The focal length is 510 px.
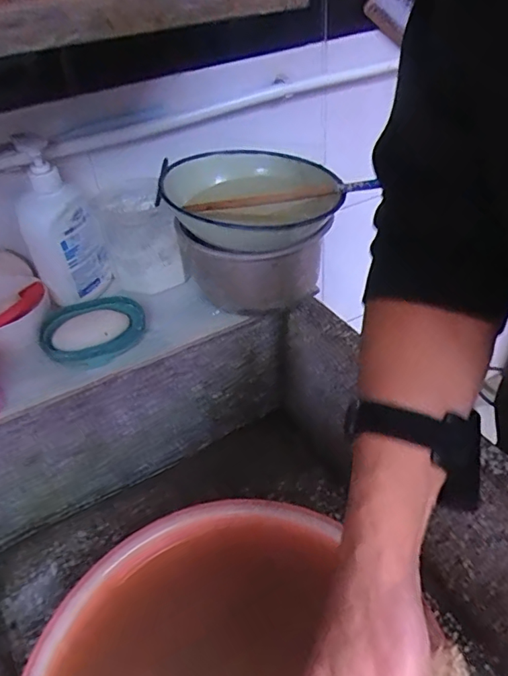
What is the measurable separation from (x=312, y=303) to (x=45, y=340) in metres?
0.301

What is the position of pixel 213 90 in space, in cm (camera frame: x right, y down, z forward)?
(-5.0, -30.1, 62.4)

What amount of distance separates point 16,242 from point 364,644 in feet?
1.753

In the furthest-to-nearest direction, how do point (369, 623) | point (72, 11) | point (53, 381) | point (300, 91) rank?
point (300, 91) > point (53, 381) > point (72, 11) > point (369, 623)

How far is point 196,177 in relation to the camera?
580 mm

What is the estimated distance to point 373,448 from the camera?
0.303 m

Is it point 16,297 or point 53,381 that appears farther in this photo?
point 16,297

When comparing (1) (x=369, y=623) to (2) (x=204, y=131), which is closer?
(1) (x=369, y=623)

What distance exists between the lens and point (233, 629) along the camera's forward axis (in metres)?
0.538

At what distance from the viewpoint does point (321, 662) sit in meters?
0.271

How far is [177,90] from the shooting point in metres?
0.603

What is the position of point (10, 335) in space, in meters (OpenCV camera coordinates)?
(-0.257, -0.003, 0.540)

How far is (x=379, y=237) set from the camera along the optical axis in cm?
35.8

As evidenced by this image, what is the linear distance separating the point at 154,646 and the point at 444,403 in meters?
0.389

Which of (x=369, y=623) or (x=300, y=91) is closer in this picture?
(x=369, y=623)

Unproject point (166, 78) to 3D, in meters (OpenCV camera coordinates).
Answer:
(-0.100, -0.297, 0.587)

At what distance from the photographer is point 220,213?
0.549 meters

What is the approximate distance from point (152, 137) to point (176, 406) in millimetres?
326

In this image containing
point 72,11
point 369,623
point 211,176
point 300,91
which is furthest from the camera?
point 300,91

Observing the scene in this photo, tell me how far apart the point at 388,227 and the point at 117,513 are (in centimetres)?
49.7

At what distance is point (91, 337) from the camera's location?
552 mm

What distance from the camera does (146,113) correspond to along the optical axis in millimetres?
588

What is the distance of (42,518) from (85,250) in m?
0.332
